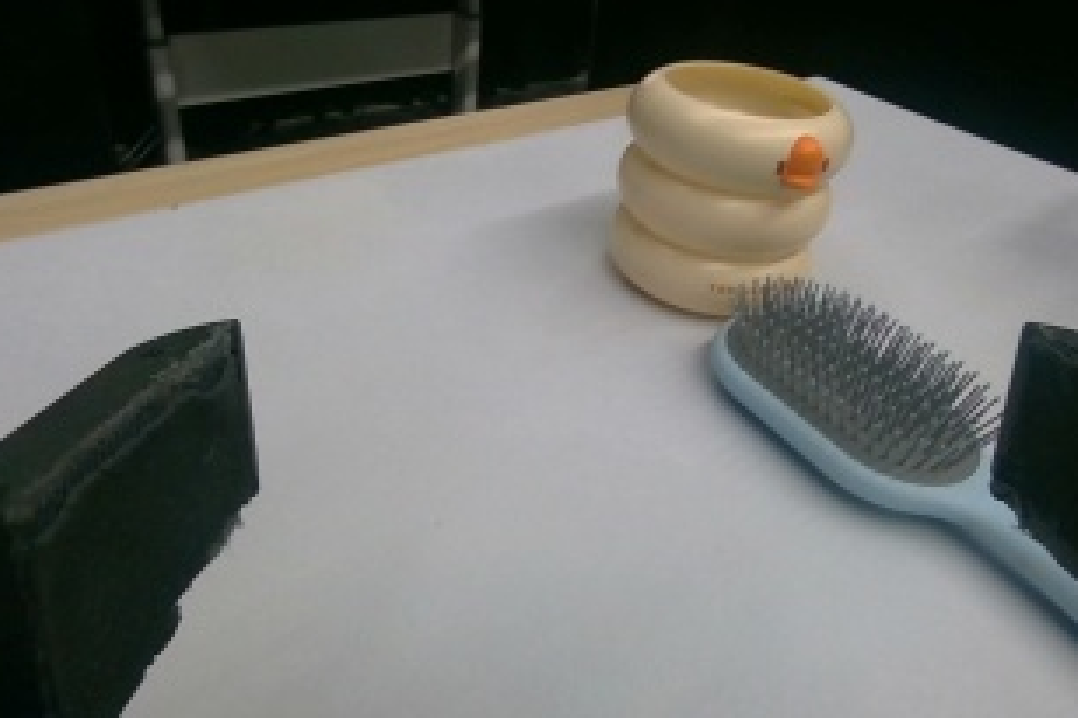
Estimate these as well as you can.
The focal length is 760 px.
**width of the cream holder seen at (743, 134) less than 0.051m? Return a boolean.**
False

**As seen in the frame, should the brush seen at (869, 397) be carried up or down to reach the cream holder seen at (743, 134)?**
Up

